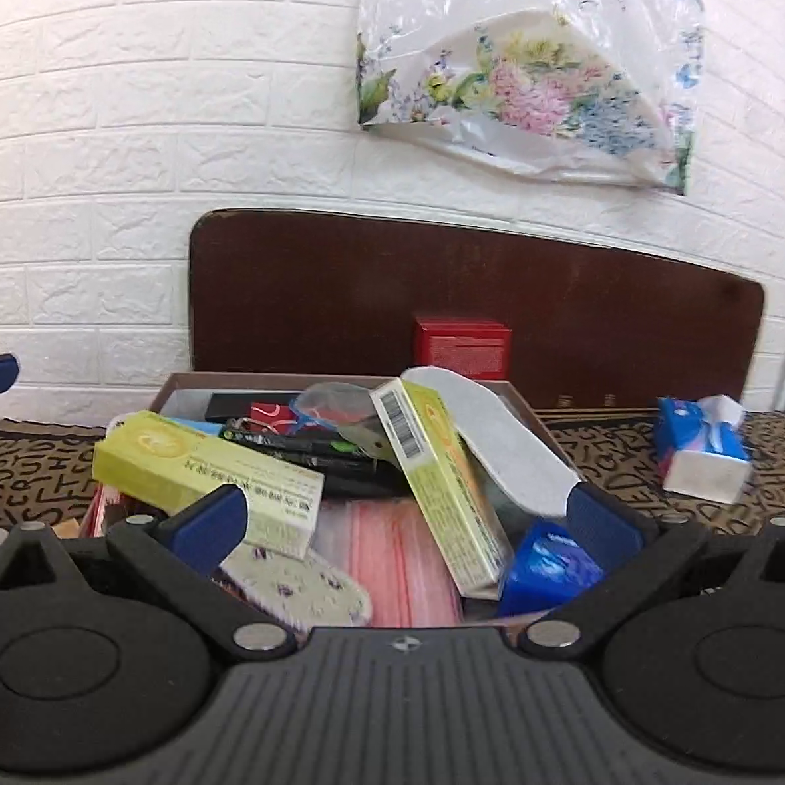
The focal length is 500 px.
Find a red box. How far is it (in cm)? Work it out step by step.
Position in the image: (474, 348)
Edge pixels: (414, 344), (509, 351)
Size in the image = √((509 − 414)² + (351 − 344)²) = 95 px
Real size ≈ 10.2 cm
Distance from the camera = focal length × real size / size in the image = 500 × 10.2 / 95 = 53.7 cm
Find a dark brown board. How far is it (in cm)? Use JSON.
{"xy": [286, 291], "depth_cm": 48.6}
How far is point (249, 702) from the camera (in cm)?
4.3
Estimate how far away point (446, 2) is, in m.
0.370
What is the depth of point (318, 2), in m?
0.388
